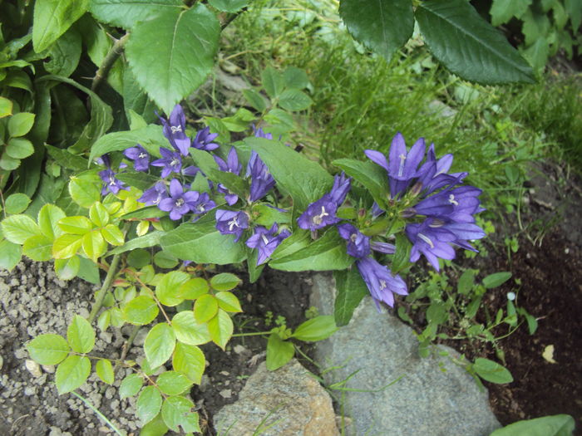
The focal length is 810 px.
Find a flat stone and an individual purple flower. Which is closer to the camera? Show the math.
Flat stone: at (391, 360), depth ≈ 56.0 cm
Individual purple flower: at (381, 281), depth ≈ 39.6 cm
Compare the depths: 39.6 < 56.0
Answer: individual purple flower
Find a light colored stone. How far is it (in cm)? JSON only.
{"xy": [280, 404], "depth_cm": 49.0}
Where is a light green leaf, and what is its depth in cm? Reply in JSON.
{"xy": [174, 53], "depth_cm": 35.1}
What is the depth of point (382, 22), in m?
0.370
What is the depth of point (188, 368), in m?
0.428
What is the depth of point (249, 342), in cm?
53.0
